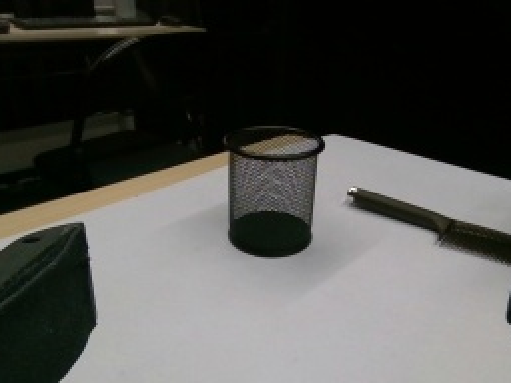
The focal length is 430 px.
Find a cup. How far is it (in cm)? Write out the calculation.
Position in the image: (260, 224)
Edge pixels: (274, 126), (274, 256)
Apparent size = 256 - 126 = 130 px
Real size ~ 12.6 cm
Distance = focal length * real size / apparent size = 430 * 12.6 / 130 = 41.7 cm
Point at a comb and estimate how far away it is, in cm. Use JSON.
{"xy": [486, 244], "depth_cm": 42.1}
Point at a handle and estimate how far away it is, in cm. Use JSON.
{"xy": [368, 200], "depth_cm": 48.1}
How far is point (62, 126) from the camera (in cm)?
167.7
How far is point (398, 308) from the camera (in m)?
0.340
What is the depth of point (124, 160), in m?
1.226
